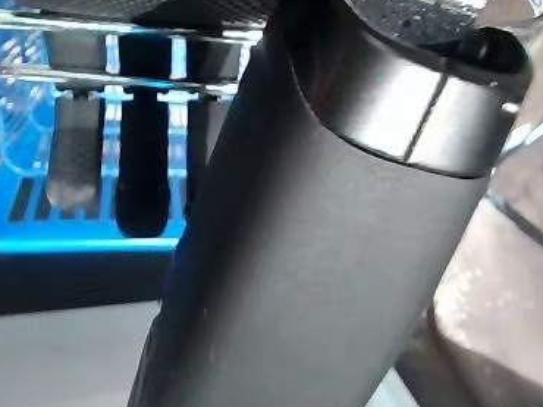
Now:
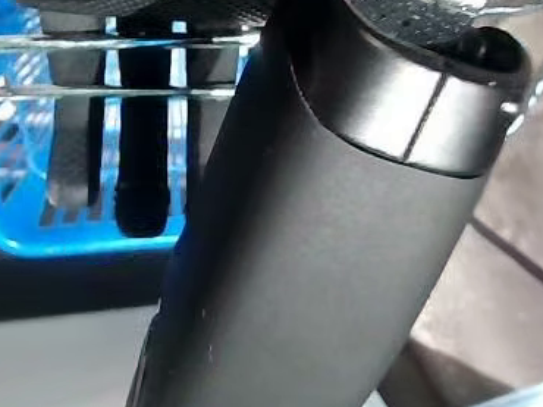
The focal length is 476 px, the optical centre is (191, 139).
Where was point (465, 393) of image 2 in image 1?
[501, 393]
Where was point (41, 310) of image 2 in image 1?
[65, 302]
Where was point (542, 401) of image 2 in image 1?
out of view
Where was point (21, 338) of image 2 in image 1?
[45, 330]
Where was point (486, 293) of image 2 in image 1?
[526, 292]
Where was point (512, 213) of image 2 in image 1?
out of view
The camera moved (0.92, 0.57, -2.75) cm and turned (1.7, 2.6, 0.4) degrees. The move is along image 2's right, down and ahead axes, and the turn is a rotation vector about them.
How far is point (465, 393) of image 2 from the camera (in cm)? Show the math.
Same point in image 1: (501, 393)
Lens distortion: small
Without the rotation = (501, 393) rotated by (-1.7, -2.6, -0.4) degrees = (478, 402)
Parallax in x = 478 − 465 = 13 px
Pixels from centre = 478 − 191 = 287 px
Depth = (focal length × move right − pixels from centre × move ahead) / parallax = (476 × 0.92 − 287 × (-2.75)) / 13 = (437.92 − (-789.25)) / 13 = 1227.17 / 13 = 94.4 cm
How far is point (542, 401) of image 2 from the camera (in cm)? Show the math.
Same point in image 1: out of view, so can't triangulate
Depth ≈ 60.2 cm
